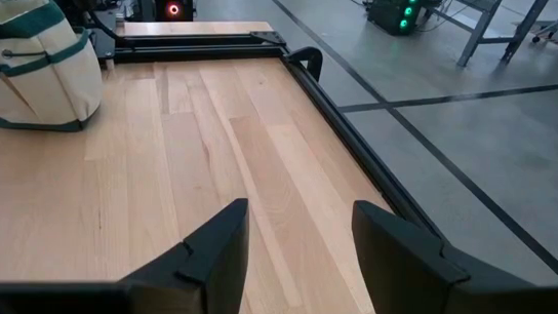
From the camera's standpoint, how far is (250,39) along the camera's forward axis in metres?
0.676

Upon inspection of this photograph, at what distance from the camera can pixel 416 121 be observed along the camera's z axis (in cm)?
218.7

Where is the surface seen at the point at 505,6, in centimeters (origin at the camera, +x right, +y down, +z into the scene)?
(258.1, -171.4, 380.4)

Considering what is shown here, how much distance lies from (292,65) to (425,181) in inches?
54.50

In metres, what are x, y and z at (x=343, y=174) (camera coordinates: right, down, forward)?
(0.081, 0.023, 0.426)

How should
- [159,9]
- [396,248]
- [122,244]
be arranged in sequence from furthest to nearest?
[159,9]
[122,244]
[396,248]

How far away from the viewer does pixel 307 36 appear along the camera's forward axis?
10.089 feet

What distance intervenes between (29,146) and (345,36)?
3.168 m

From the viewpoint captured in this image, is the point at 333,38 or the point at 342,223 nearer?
the point at 342,223

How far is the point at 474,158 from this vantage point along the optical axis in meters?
1.956

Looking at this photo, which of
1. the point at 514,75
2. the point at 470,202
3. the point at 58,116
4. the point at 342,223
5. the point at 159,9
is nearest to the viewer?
the point at 342,223

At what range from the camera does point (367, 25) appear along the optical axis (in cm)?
353.1

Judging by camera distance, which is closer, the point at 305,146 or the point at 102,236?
the point at 102,236

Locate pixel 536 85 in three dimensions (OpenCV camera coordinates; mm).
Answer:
(2203, -609, 2851)

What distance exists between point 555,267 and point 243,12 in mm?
3095

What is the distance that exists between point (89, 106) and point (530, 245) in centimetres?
180.9

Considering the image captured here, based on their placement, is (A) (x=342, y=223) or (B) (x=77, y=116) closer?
(A) (x=342, y=223)

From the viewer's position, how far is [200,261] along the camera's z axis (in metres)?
0.066

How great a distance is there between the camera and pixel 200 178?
390 mm

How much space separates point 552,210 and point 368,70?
5.088ft

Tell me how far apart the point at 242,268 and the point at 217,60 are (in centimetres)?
58.4

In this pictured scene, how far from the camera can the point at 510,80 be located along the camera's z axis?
2.860 m

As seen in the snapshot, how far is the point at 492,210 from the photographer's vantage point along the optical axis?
1639 mm
